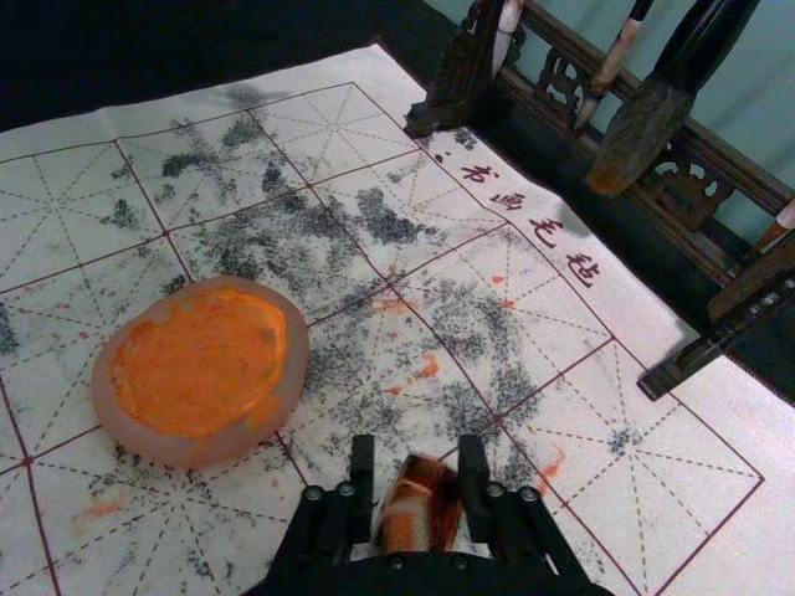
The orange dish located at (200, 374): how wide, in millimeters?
roughly 102 millimeters

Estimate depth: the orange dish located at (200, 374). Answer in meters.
roughly 0.233 meters

